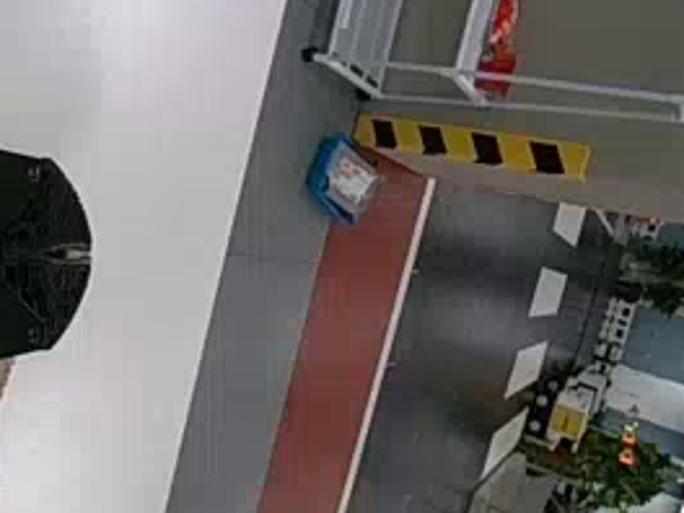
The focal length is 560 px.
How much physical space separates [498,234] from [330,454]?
7.829 ft

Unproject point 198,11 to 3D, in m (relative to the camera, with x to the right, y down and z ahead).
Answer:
(-0.092, -0.156, 0.347)

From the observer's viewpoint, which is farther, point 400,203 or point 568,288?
point 568,288

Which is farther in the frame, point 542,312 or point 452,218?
point 542,312

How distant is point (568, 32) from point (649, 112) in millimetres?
357

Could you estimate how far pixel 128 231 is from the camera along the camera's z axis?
1.129 feet

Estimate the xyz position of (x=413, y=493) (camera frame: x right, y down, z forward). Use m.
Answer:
(0.514, 1.759, 4.240)

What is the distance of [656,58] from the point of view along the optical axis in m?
1.690

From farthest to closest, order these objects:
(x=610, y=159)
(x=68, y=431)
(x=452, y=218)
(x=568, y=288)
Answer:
(x=568, y=288) → (x=452, y=218) → (x=610, y=159) → (x=68, y=431)

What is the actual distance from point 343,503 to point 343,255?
1.533 meters

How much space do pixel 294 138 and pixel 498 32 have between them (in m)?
0.680

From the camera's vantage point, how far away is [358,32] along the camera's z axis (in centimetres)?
184.3

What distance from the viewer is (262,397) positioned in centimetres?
208.3

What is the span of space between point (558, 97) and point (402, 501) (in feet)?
10.529

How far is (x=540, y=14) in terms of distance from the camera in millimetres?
1844

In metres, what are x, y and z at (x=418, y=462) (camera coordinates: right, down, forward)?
(0.541, 1.498, 4.163)

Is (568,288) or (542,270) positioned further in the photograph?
(568,288)

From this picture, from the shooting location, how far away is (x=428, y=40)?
6.591 feet

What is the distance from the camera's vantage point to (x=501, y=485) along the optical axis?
23.476 feet

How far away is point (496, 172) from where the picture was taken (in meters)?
2.149

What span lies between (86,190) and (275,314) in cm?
172.3

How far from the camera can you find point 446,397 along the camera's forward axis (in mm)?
4357

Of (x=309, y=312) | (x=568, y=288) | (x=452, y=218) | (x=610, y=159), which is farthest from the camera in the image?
(x=568, y=288)
